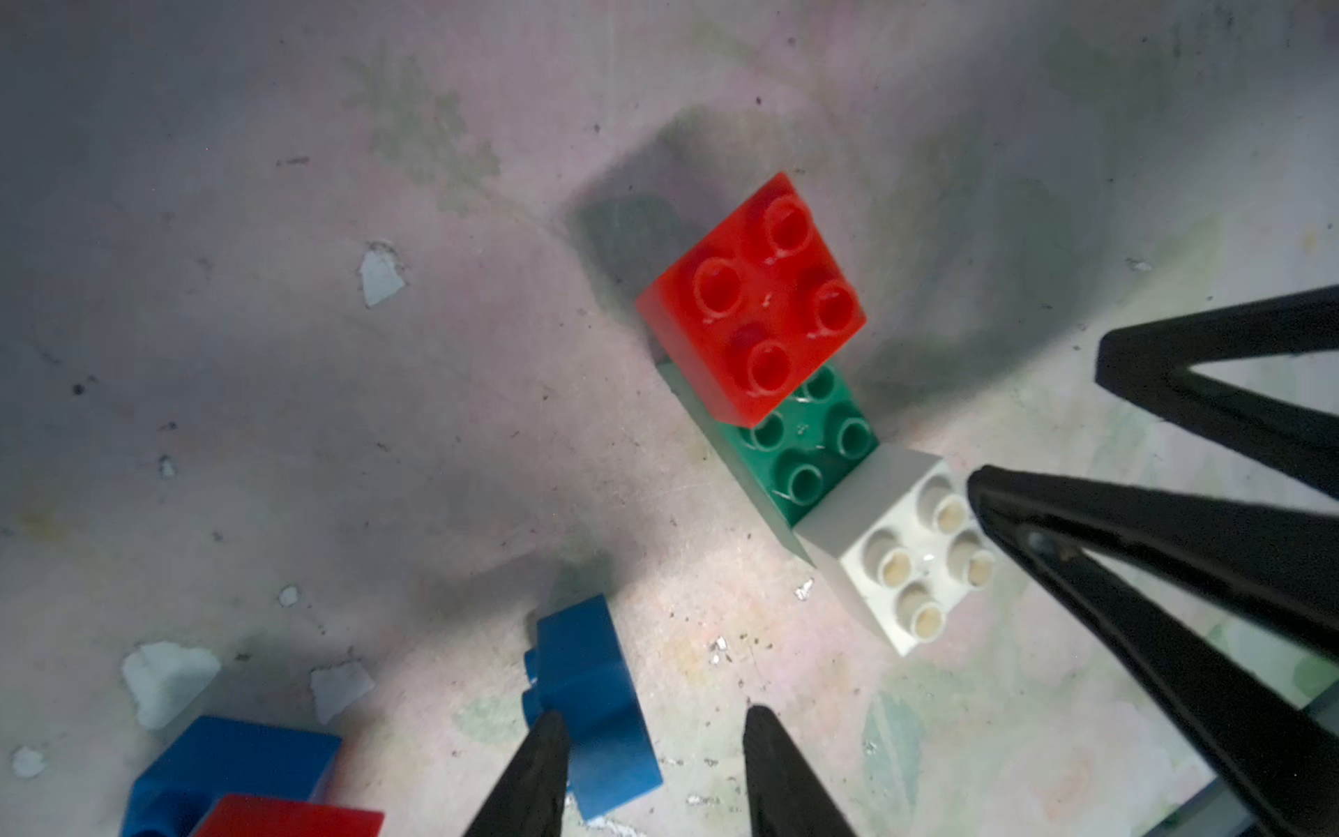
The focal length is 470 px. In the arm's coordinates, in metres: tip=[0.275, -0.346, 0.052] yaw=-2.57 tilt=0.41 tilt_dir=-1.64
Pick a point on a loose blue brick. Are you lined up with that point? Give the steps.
Loose blue brick: at (590, 703)
Where the gripper would land: (647, 694)
Offset right in the picture ≈ -0.012 m
Offset up in the picture ≈ 0.000 m
Picture right, in the arm's axes = (cos(yaw), sin(yaw)) = (cos(-2.57), sin(-2.57)) = (-0.841, -0.541)
Picture up, in the arm's axes = (-sin(yaw), cos(yaw)) = (0.541, -0.841)
Move = offset right × picture right + offset up × picture up = -0.012 × (-0.841, -0.541) + 0.000 × (0.541, -0.841) = (0.010, 0.006) m
New position = tip + move = (0.275, -0.346) + (0.010, 0.006) = (0.285, -0.340) m
Distance to move = √(0.010² + 0.006²) = 0.012 m
Lined up (within 0.02 m)? 0.012 < 0.02, so yes
